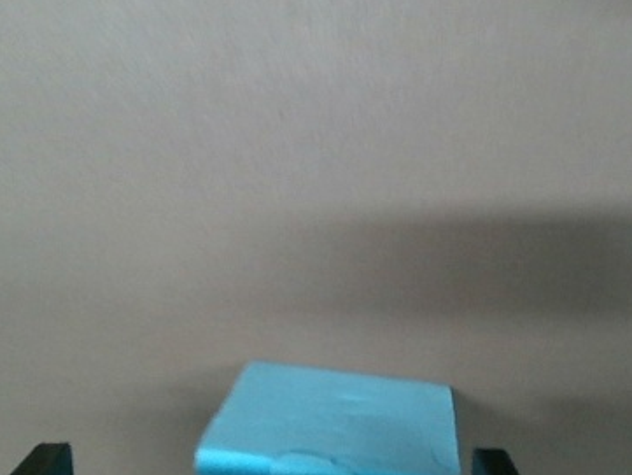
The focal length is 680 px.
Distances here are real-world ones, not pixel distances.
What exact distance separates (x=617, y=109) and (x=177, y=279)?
5.55 inches

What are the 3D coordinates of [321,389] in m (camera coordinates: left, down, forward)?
(-0.002, 0.045, 0.200)

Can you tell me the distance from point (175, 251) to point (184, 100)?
4.7 cm

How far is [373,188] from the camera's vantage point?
0.203 metres

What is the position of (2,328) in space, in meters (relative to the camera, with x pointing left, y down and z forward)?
(0.106, 0.031, 0.231)

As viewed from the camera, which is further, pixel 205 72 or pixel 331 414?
pixel 205 72

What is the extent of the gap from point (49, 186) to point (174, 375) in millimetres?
73

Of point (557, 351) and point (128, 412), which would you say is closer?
point (557, 351)

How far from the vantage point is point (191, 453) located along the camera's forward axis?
0.226m

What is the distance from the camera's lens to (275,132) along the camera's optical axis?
205mm

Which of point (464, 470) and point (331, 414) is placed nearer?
point (331, 414)

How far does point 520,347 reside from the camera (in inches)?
7.99

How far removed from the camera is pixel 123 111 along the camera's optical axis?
8.33 inches

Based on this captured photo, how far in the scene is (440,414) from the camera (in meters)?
0.192

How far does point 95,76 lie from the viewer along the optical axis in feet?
0.693

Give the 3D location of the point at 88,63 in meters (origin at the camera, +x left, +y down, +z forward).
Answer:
(0.071, -0.054, 0.211)

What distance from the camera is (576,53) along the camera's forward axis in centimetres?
18.7

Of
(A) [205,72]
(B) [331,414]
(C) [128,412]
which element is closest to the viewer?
(B) [331,414]

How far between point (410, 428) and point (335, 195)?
70 mm

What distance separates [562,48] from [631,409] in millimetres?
107

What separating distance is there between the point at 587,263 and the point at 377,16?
94 millimetres

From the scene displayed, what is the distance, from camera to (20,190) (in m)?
0.221

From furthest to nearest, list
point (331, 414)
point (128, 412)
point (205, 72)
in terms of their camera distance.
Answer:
point (128, 412), point (205, 72), point (331, 414)
